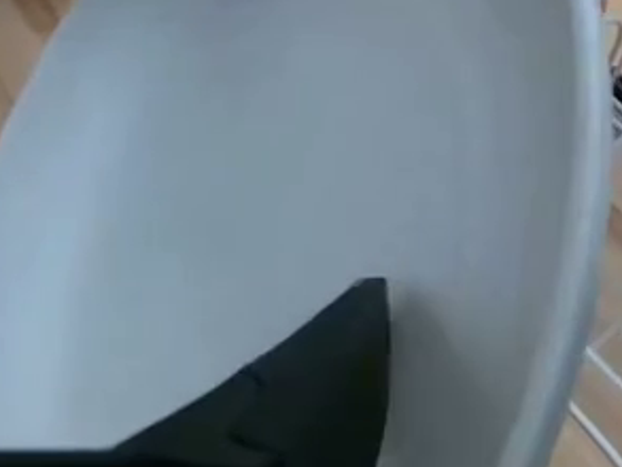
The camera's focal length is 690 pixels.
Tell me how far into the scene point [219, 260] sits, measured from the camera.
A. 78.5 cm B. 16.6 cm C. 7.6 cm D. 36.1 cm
B
